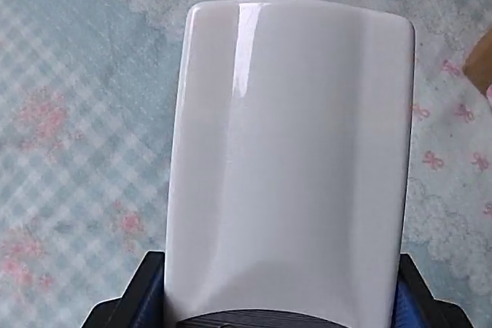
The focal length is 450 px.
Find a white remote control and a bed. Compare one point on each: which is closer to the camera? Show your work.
White remote control: pixel (287, 227), depth ≈ 10.2 cm
Bed: pixel (3, 82), depth ≈ 31.8 cm
Compare the depths: 10.2 < 31.8
Closer to the camera: white remote control
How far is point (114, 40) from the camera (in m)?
0.331
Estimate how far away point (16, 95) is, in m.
0.315
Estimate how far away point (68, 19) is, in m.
0.334
